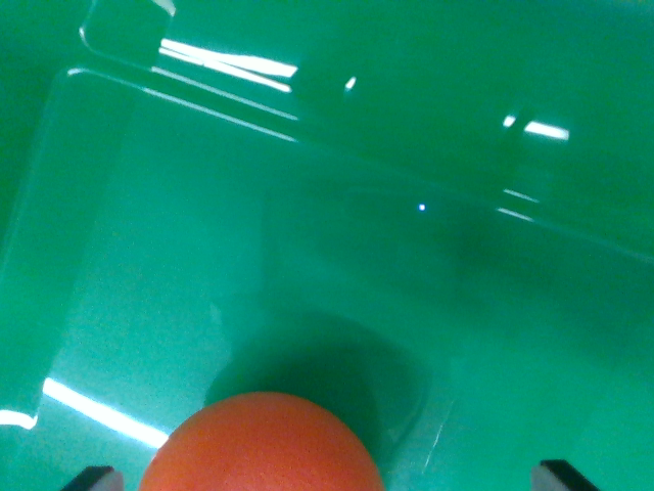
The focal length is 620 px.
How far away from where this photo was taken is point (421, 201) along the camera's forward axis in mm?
210

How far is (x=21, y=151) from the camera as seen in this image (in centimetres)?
20.9

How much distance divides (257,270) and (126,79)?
0.253ft

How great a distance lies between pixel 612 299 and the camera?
21.0 centimetres

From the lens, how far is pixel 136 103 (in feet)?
0.692

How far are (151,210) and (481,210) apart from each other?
0.112 m

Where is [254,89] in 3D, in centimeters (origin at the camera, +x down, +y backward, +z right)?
(-5.4, -20.7, -2.5)

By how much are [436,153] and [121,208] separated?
0.356 feet

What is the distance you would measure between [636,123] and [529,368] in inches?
3.46

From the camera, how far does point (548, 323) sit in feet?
0.695

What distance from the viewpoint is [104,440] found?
22.0 centimetres

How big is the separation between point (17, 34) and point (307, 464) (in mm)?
148

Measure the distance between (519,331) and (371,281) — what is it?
53 millimetres

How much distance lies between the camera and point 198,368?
0.217 meters

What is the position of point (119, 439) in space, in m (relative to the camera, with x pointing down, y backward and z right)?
(0.065, -0.220, -0.074)

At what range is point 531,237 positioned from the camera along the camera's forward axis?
0.210 meters

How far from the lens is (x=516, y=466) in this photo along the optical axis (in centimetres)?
21.6

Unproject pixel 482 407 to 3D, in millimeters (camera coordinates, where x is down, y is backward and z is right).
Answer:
(53, -215, 52)
